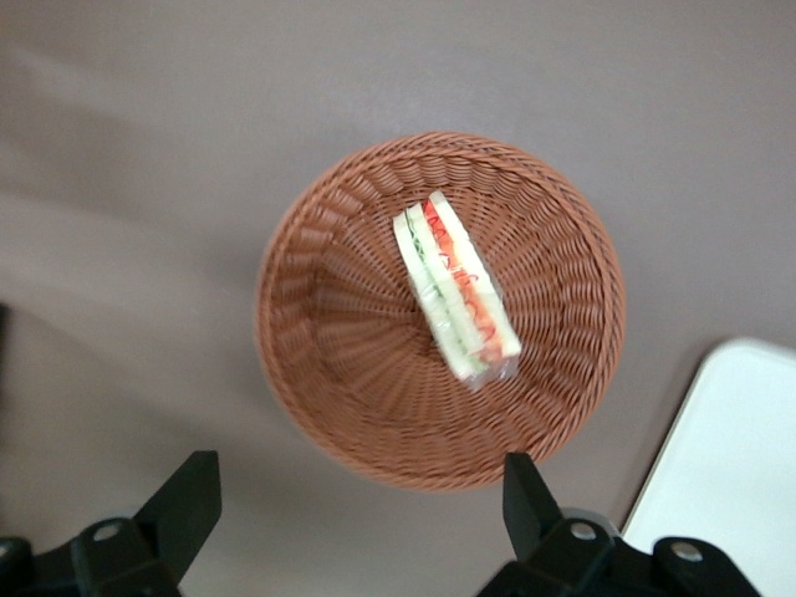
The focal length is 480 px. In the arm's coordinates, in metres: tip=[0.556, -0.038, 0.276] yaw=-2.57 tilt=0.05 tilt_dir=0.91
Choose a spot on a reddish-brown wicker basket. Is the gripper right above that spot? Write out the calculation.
Reddish-brown wicker basket: at (355, 367)
Going straight down, the gripper lands at: (399, 310)
Offset right in the picture ≈ -0.041 m
Offset up in the picture ≈ -0.053 m
Picture right, in the arm's axes = (cos(yaw), sin(yaw)) = (cos(-2.57), sin(-2.57)) = (-0.841, -0.541)
Picture up, in the arm's axes = (-sin(yaw), cos(yaw)) = (0.541, -0.841)
Move = offset right × picture right + offset up × picture up = -0.041 × (-0.841, -0.541) + (-0.053) × (0.541, -0.841) = (0.006, 0.067) m
Goal = tip + move = (0.556, -0.038) + (0.006, 0.067) = (0.562, 0.029) m
Length of the move = √(0.006² + 0.067²) = 0.067 m
Lined up (within 0.02 m)? 0.067 ≥ 0.02, so no
